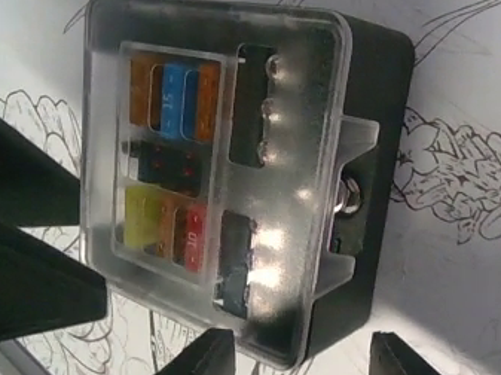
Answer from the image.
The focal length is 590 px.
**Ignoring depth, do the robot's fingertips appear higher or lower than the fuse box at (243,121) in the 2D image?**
In the 2D image, the robot's fingertips appear lower than the fuse box at (243,121).

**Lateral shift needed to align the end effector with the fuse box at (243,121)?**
It's 0.010 metres to the left.

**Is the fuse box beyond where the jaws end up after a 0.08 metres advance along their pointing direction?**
No.

